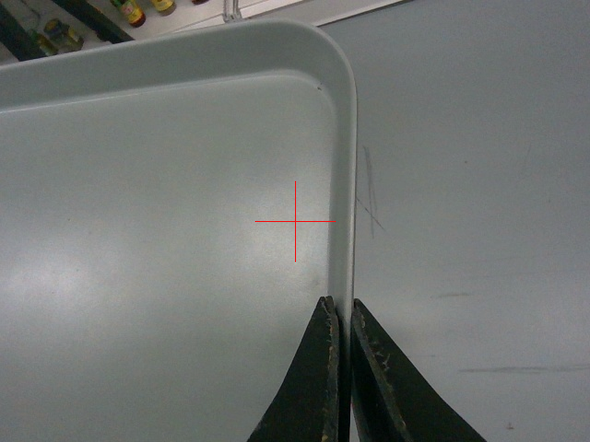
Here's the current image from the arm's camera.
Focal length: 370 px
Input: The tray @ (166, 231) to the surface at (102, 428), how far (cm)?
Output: Measured in 3D, the distance from the tray @ (166, 231) to the surface at (102, 428) is 6.2 centimetres.
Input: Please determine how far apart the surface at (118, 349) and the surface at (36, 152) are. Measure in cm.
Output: Measured in 3D, the distance from the surface at (118, 349) to the surface at (36, 152) is 9.4 centimetres.
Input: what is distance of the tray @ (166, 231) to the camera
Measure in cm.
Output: The distance from the camera to the tray @ (166, 231) is 12.4 centimetres.
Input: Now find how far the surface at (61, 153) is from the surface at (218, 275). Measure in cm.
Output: The surface at (61, 153) lies at a distance from the surface at (218, 275) of about 9.0 centimetres.
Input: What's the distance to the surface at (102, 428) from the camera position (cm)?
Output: Along the camera's viewing axis, the surface at (102, 428) is 10.9 centimetres out.
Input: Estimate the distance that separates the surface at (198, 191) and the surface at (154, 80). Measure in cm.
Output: The actual distance between the surface at (198, 191) and the surface at (154, 80) is close to 5.3 centimetres.
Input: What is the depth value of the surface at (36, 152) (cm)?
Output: The surface at (36, 152) has a depth from the camera of 15.1 centimetres.
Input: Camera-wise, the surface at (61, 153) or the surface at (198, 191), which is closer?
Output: Measured from the camera, the closer of the surface at (61, 153) and the surface at (198, 191) is the surface at (198, 191).
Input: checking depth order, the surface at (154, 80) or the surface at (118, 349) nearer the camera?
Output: Out of the surface at (154, 80) and the surface at (118, 349), closest to the camera is the surface at (118, 349).
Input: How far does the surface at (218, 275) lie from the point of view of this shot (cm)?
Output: From where the picture was taken, the surface at (218, 275) is about 11.5 centimetres away.
